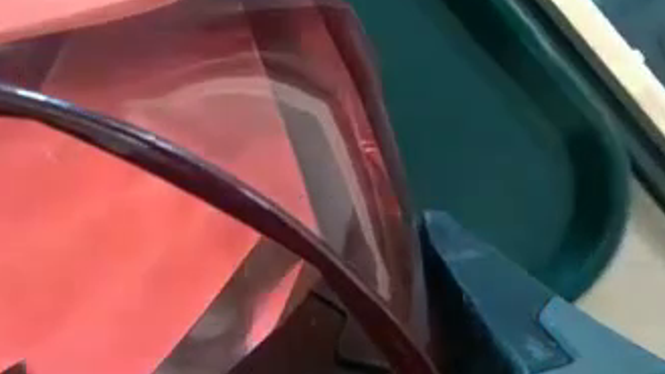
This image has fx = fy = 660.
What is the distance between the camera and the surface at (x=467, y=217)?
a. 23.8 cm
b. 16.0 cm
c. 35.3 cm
c
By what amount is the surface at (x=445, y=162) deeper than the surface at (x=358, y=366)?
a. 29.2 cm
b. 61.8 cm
a
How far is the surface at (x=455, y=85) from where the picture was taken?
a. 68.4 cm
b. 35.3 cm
b
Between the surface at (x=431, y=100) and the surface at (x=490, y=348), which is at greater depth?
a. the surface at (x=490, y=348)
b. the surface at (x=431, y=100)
b
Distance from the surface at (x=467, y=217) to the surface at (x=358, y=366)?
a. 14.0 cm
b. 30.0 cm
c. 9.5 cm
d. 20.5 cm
b
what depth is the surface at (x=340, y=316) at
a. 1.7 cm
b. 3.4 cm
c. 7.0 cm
c
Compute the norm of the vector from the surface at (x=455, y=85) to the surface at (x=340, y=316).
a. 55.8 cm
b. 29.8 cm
b
